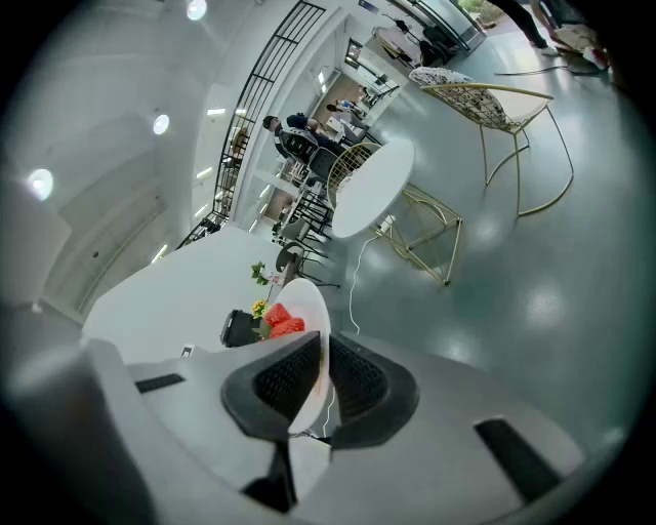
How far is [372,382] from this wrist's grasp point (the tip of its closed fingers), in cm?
5.3

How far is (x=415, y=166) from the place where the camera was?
1.322 metres

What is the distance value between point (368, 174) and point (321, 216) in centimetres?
275.7

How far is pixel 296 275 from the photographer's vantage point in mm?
1659

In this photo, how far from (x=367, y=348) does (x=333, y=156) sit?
75.05 inches

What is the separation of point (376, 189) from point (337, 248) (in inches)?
67.70

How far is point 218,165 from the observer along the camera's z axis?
4.267m

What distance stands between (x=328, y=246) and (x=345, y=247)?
24.36 inches

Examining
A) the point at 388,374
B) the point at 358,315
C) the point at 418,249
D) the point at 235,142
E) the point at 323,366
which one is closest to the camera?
the point at 388,374

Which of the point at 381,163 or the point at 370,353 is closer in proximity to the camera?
the point at 370,353

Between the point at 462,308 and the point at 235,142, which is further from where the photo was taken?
the point at 235,142

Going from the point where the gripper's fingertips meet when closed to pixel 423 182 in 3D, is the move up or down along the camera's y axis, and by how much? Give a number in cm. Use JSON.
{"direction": "up", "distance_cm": 74.1}

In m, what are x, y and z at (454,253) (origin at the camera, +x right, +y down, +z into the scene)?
(0.733, -0.033, 0.752)

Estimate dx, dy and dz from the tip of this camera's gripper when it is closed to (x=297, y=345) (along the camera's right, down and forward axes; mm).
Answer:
(-11, -2, -22)

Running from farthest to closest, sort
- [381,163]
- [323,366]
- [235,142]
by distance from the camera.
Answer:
1. [235,142]
2. [381,163]
3. [323,366]

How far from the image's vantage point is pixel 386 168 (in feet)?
1.680

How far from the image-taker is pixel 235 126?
11.966 ft

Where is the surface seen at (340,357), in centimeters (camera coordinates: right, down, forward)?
(0.8, 6.1, 8.6)

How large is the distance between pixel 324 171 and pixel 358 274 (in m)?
1.228

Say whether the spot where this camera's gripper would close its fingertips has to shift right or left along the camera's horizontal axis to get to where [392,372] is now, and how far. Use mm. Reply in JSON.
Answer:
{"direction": "right", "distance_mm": 35}

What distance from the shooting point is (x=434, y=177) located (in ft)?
3.504

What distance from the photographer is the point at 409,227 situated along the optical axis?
1.166 metres

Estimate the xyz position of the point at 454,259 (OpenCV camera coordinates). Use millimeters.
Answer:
(729, 2, 748)

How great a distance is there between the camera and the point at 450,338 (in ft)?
1.973

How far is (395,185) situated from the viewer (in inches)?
16.73

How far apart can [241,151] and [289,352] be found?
6385mm

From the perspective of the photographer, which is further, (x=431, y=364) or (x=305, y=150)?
(x=305, y=150)
